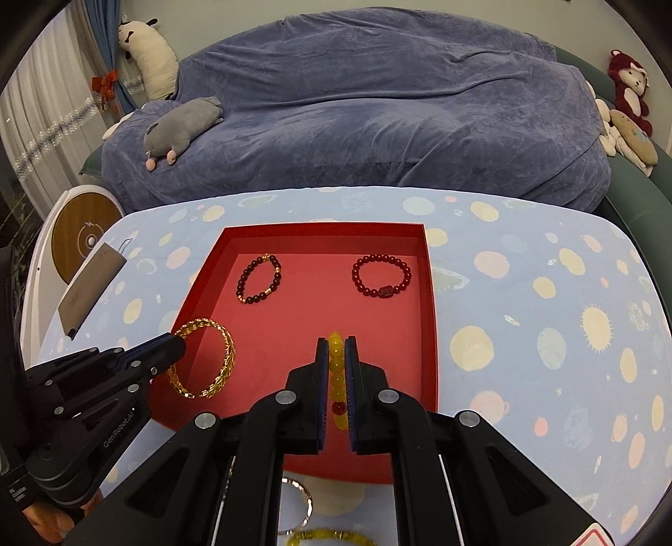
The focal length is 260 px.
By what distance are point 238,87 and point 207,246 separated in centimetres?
117.0

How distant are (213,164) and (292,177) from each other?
1.034 feet

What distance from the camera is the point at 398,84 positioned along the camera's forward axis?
83.6 cm

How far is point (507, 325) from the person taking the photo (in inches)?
9.02

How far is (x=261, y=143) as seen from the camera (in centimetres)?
77.1

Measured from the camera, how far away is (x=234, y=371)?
23.9 centimetres

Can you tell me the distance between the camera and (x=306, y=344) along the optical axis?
0.819 feet

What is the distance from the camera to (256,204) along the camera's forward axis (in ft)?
1.358

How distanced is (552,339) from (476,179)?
67.1 centimetres

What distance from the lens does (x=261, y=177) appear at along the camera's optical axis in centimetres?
81.1

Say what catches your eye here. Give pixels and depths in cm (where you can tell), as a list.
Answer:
- counter (525, 294): 24.6 cm
- amber bead bracelet (336, 378)

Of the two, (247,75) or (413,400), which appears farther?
(247,75)

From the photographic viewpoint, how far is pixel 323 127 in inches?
28.97

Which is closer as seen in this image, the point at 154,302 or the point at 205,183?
the point at 154,302

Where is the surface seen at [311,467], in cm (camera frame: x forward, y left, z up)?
(17.7, 2.2, -15.4)

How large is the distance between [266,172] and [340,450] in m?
0.834

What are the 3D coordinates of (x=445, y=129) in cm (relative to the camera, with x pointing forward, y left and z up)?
(66.7, -34.2, 48.4)

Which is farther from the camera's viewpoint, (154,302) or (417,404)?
(154,302)
